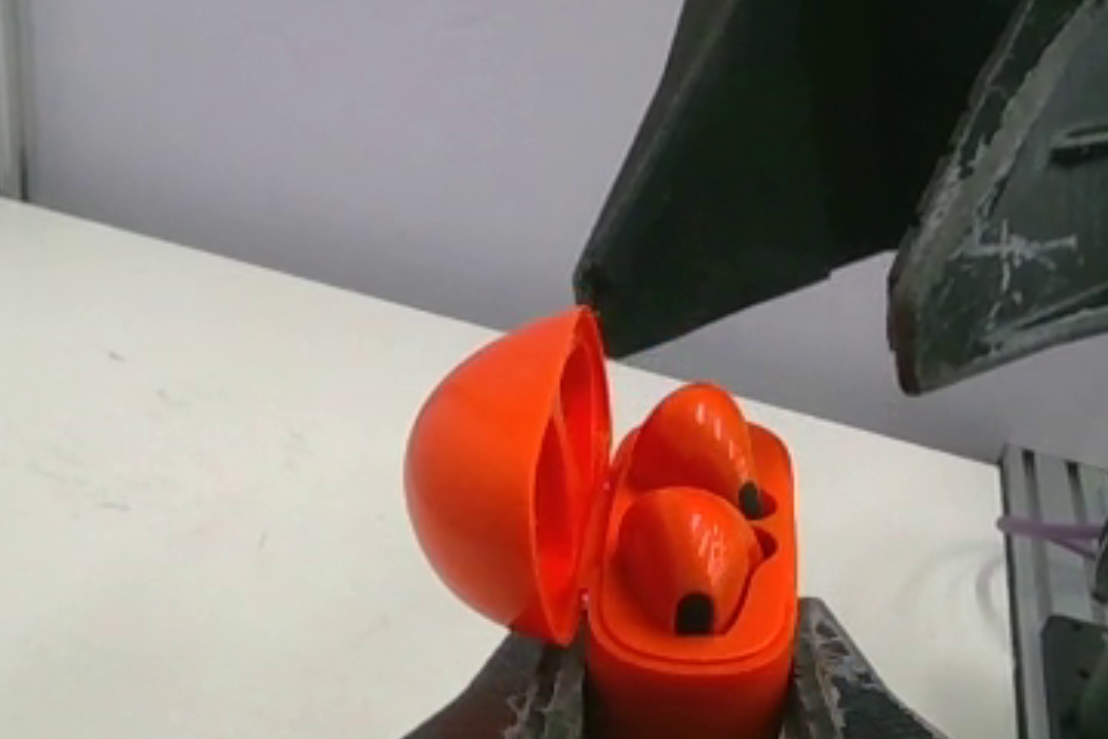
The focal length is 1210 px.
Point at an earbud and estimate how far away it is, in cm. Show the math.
Position in the image: (684, 549)
Endpoints: (654, 624), (711, 494)
Span in pixels = sqrt((711 - 654)^2 + (624 - 494)^2) = 142 px
Real span: about 1.4 cm
Depth = focal length * real span / span in pixels = 1210 * 1.4 / 142 = 11.9 cm
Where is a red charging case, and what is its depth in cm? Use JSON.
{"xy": [515, 488], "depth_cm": 10.8}
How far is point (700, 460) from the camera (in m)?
0.128
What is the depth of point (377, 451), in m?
0.625
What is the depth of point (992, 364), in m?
0.145
